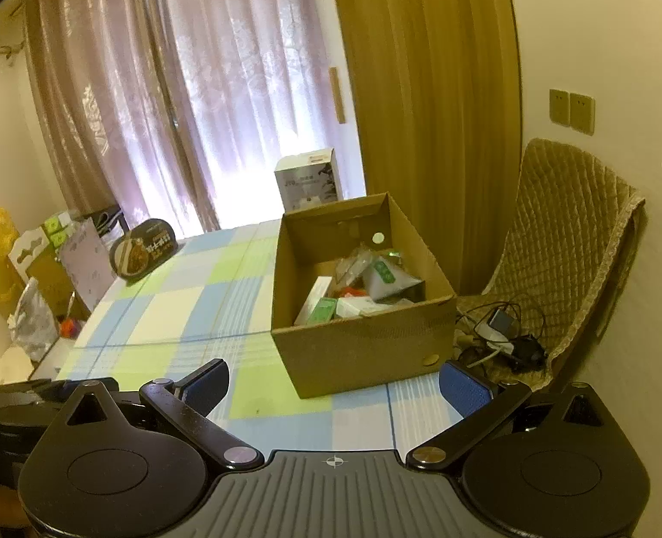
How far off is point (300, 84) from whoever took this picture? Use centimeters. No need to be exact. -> It's about 140 cm away.
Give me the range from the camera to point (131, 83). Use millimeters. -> 1269 mm or so.
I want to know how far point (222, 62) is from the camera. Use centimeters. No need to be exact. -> Approximately 133 cm.
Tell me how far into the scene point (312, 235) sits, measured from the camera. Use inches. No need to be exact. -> Somewhere near 26 in.
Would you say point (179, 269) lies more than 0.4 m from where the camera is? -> Yes.
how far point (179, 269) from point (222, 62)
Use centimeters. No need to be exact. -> About 119 cm.
